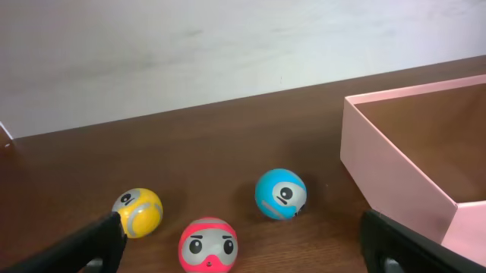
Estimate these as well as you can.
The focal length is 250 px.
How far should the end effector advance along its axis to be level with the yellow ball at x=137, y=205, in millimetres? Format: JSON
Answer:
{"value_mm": 143}
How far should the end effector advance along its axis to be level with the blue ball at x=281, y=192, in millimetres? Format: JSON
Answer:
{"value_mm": 140}
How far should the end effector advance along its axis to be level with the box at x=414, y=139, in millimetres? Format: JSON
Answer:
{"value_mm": 248}
